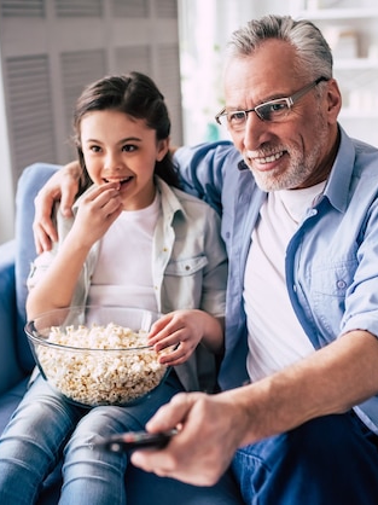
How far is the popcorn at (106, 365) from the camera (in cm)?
136.2
